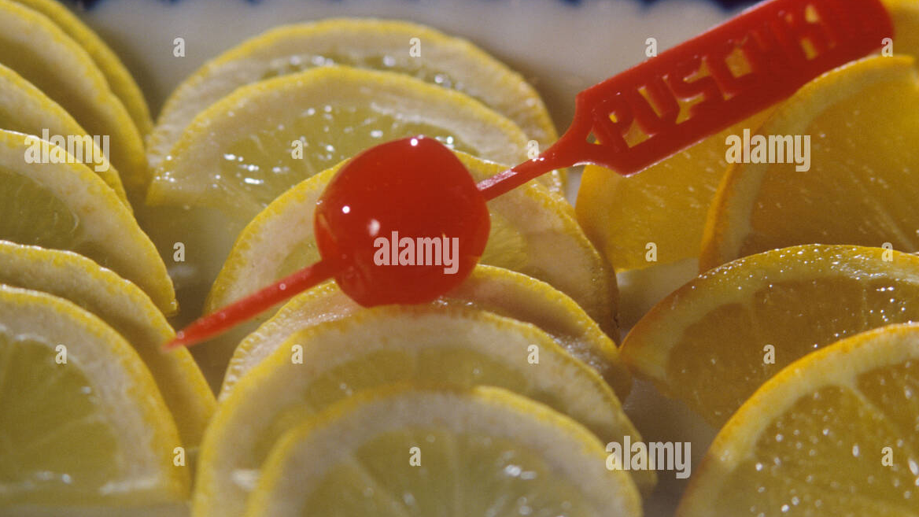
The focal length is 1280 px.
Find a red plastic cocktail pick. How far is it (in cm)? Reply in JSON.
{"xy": [614, 127], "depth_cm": 16.0}
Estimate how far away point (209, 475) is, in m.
0.139
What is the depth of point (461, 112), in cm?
17.8
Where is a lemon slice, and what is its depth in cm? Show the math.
Position in the image: (385, 363)
Edges: (205, 432), (582, 363)
Size in pixels = √((582 − 205)² + (432 − 363)²) = 383 px
Real size ≈ 4.3 cm
Distance = focal length × real size ÷ size in pixels = 1280 × 4.3 ÷ 383 = 14.4 cm
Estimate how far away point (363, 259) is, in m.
0.144
